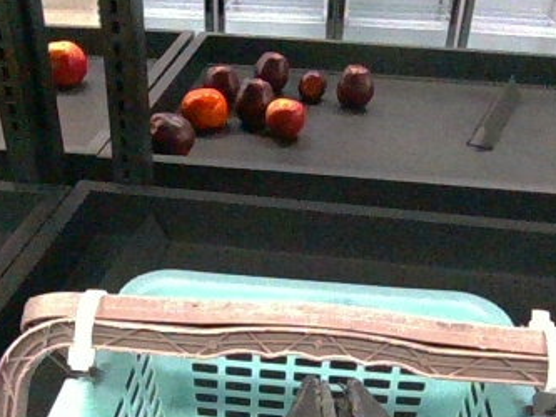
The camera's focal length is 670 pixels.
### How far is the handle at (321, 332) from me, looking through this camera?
276 millimeters

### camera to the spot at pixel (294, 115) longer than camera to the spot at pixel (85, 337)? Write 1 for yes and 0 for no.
1

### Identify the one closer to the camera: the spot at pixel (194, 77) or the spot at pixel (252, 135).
the spot at pixel (252, 135)

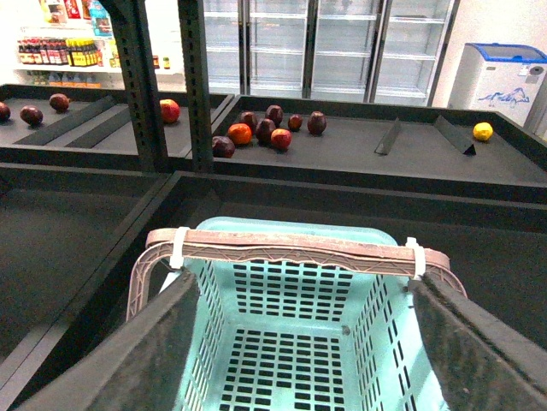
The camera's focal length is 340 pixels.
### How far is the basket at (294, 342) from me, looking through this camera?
556 millimeters

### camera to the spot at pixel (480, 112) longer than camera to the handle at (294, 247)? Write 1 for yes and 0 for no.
1

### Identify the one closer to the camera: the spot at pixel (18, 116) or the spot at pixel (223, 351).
the spot at pixel (223, 351)

